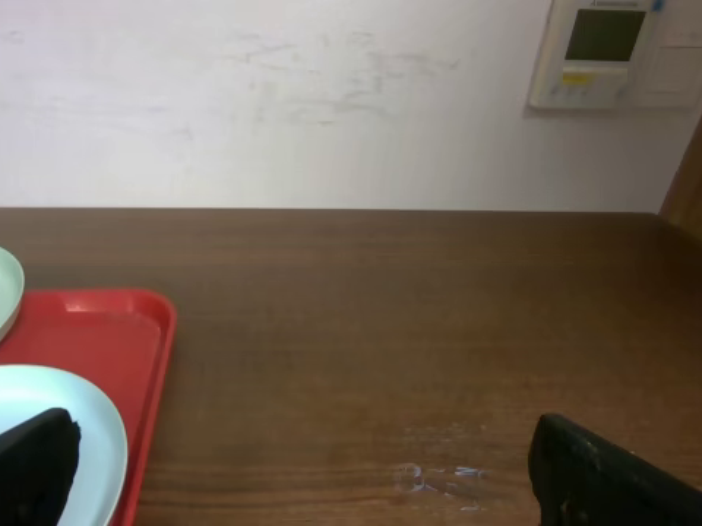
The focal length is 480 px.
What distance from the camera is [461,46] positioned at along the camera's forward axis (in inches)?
22.25

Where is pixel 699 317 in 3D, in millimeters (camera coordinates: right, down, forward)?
(327, 52, 481)

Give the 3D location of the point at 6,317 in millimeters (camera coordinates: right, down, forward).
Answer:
(-265, 42, 338)

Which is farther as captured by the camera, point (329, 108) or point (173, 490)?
point (329, 108)

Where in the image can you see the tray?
[101,336]

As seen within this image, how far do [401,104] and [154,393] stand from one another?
0.44 meters

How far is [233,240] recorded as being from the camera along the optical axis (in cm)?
53.0

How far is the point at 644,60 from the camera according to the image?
0.61m

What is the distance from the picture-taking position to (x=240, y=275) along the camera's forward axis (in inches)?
18.32

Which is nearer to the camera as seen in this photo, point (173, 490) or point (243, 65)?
point (173, 490)

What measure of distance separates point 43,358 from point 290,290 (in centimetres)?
21.5

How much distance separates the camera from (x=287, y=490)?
0.880 ft

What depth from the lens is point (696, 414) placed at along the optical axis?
36.2 centimetres

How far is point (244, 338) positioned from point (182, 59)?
0.34 meters

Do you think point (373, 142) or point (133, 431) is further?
point (373, 142)

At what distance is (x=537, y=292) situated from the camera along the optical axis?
492 millimetres

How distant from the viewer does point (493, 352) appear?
0.40m

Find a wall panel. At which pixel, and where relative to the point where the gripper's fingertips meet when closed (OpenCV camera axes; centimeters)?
(598,53), offset (30.2, -28.3, 49.6)

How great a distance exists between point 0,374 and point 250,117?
0.38 metres
